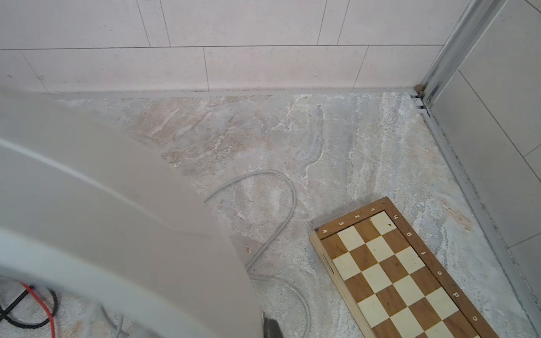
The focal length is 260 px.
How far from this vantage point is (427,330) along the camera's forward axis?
28.6 centimetres

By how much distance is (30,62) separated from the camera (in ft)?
1.530

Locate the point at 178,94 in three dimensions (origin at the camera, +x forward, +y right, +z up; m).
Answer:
(0.515, -0.188, 0.137)

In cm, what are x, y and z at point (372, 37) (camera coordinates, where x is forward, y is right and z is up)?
(51.1, 18.2, 22.2)

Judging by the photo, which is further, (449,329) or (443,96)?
(443,96)

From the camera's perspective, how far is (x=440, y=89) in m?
0.575

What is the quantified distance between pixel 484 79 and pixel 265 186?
0.414 meters

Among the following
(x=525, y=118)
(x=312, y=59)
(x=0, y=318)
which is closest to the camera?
(x=0, y=318)

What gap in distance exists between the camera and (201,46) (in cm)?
48.7

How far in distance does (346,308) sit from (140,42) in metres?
0.522

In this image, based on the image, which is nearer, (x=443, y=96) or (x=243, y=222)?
(x=243, y=222)

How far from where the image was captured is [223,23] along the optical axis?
18.25 inches

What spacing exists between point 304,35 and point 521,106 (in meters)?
0.348

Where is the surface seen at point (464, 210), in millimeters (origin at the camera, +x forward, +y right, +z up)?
(416, 290, -61)

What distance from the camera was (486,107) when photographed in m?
0.484

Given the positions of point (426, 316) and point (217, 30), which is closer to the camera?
point (426, 316)

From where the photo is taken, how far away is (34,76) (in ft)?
1.602

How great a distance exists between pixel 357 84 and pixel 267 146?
0.872 feet

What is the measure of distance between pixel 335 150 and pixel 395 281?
0.216 m

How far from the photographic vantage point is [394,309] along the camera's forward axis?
295 mm

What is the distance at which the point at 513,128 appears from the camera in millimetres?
440

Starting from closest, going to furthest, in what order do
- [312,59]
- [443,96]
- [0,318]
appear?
[0,318], [312,59], [443,96]

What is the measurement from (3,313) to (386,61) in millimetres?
711
